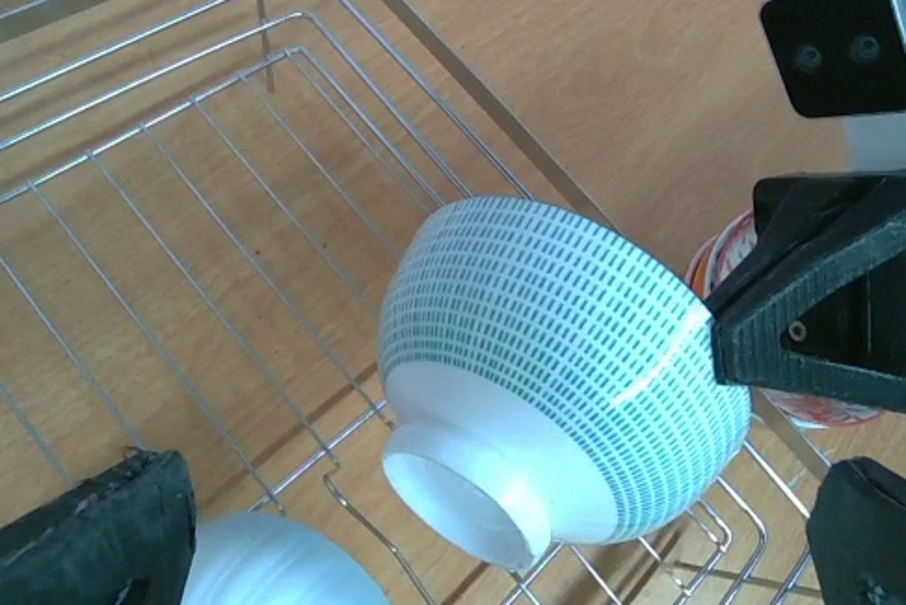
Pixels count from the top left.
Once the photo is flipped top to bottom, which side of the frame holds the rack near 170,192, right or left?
Left.

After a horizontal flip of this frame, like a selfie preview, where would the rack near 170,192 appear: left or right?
Right.

